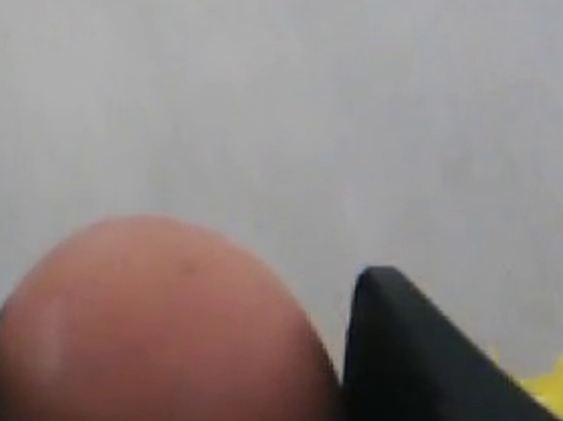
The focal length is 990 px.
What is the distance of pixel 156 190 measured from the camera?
26.9cm

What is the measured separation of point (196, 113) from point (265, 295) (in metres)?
0.18

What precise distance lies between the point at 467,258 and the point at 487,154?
3.1 centimetres

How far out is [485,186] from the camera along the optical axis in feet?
0.83

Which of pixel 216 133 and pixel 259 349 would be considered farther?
pixel 216 133

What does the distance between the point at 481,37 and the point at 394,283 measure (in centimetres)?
18.1

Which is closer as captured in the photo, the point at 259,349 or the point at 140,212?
the point at 259,349

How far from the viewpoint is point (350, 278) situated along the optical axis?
246mm

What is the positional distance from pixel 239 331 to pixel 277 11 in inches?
8.41

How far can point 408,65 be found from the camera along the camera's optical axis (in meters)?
0.28

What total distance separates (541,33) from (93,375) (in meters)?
0.21

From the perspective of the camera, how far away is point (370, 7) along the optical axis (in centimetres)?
29.6

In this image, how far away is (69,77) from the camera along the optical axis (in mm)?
300

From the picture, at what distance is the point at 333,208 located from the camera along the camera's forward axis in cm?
25.8

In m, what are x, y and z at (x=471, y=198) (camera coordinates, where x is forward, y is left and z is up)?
(0.253, -0.046, 0.003)

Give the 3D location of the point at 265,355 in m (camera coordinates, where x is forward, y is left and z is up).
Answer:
(0.101, 0.002, -0.014)

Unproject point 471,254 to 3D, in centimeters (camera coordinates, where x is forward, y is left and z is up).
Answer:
(24.5, -4.4, -1.0)

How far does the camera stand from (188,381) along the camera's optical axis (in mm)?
96

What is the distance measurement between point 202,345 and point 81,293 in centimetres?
1.4

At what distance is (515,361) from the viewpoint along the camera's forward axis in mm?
228
